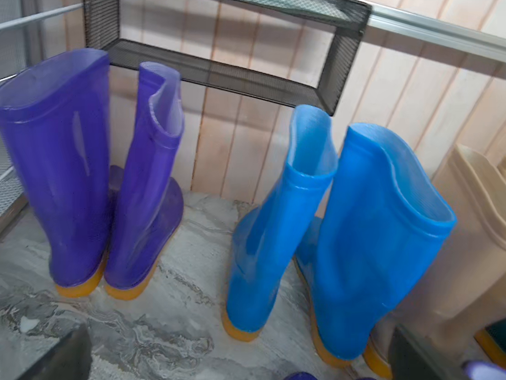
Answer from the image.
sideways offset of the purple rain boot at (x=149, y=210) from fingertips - left by 9.6 cm
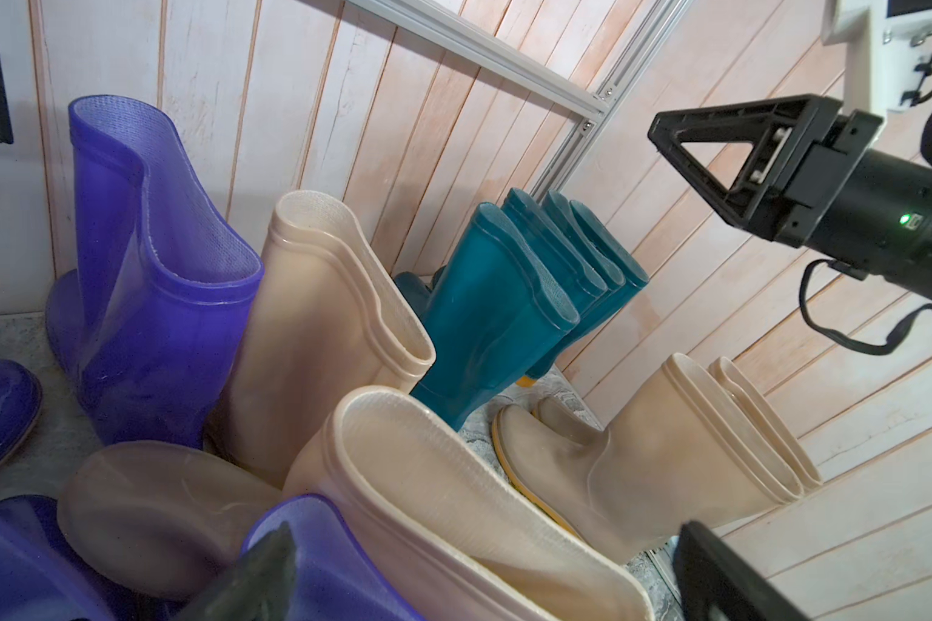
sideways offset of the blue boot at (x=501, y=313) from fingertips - right by 1.8 cm
